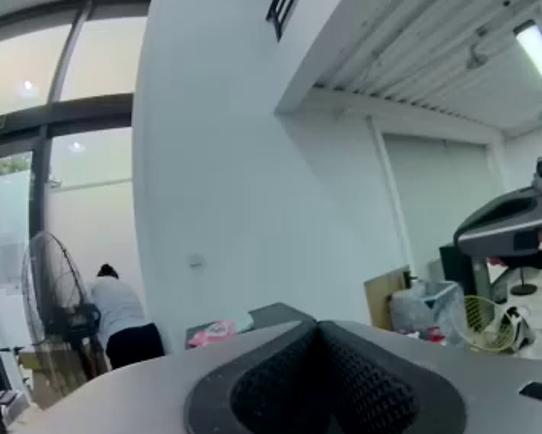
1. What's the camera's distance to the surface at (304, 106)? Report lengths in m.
Estimated at 2.056m.
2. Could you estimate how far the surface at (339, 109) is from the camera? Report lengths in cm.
217.7cm or so.
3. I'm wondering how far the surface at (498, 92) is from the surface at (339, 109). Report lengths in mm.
My estimate is 2642mm.
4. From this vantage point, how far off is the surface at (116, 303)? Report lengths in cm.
The surface at (116, 303) sits about 131.5cm away.
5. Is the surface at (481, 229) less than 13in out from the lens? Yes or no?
Yes.
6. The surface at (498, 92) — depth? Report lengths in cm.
210.4cm.
